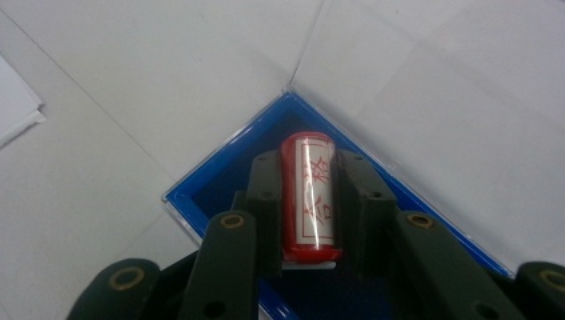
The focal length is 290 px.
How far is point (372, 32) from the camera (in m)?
0.188
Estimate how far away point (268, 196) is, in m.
0.080
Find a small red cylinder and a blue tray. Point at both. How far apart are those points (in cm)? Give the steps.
Small red cylinder: pixel (308, 148), depth ≈ 10.4 cm
Blue tray: pixel (315, 294), depth ≈ 12.0 cm
Difference in the image plane ≈ 6.0 cm
Depth difference = 12.0 − 10.4 = 1.6 cm
Total distance = √(difference in the image plane² + depth difference²) = √(6.0² + 1.6²) = 6.2 cm
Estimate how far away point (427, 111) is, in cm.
16.8
